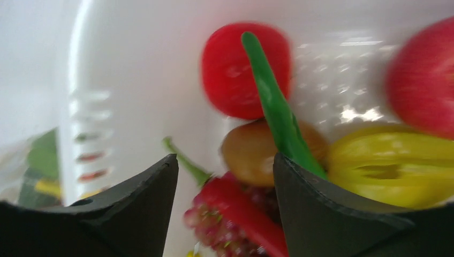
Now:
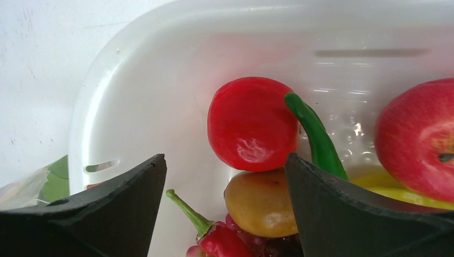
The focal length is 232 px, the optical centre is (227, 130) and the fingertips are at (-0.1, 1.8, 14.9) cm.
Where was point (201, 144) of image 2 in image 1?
[194, 97]
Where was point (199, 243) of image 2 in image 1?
[200, 192]
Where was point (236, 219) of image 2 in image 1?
[234, 170]
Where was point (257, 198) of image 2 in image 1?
[255, 145]
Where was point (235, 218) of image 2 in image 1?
[233, 170]
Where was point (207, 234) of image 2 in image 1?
[206, 184]
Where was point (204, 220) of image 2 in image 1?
[203, 170]
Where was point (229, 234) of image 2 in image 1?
[228, 185]
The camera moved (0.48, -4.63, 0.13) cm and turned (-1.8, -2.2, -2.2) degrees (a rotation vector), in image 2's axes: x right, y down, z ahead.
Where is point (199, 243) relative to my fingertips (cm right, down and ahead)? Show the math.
In image 1: (200, 192)
Lens distortion: small
Without the rotation = (200, 192) rotated by (1.8, 2.2, 2.2) degrees = (207, 183)
Shift in y = 183 - 243 = -60 px
Pixels from centre = 183 - 130 = 53 px
Depth = (focal length * move down - pixels from centre * move ahead) / shift = (232 * (-4.63) - 53 * 0.13) / (-60) = (-1074.16 - 6.89) / (-60) = -1081.05 / (-60) = 18.0 cm
Right of the camera = (x - centre x) * depth / focal length = (199 - 227) * 18.0 / 232 = -2.2 cm
Down from the camera = (y - centre y) * depth / focal length = (243 - 130) * 18.0 / 232 = 8.8 cm
From the fingertips = (right, down, depth) - fingertips = (-2.2, 8.8, 18.0) - (-0.1, 1.8, 14.9) = (-2.1, 7.0, 3.1) cm
Would the fingertips close on that exact spot? no
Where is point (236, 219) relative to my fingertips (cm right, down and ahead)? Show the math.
In image 1: (234, 170)
Lens distortion: small
Without the rotation = (234, 170) rotated by (1.8, 2.2, 2.2) degrees = (241, 163)
Shift in y = 163 - 219 = -56 px
Pixels from centre = 163 - 130 = 33 px
Depth = (focal length * move down - pixels from centre * move ahead) / shift = (232 * (-4.63) - 33 * 0.13) / (-56) = (-1074.16 - 4.29) / (-56) = -1078.45 / (-56) = 19.3 cm
Right of the camera = (x - centre x) * depth / focal length = (236 - 227) * 19.3 / 232 = 0.7 cm
Down from the camera = (y - centre y) * depth / focal length = (219 - 130) * 19.3 / 232 = 7.4 cm
From the fingertips = (right, down, depth) - fingertips = (0.7, 7.4, 19.3) - (-0.1, 1.8, 14.9) = (0.8, 5.6, 4.4) cm
Would the fingertips close on that exact spot? no
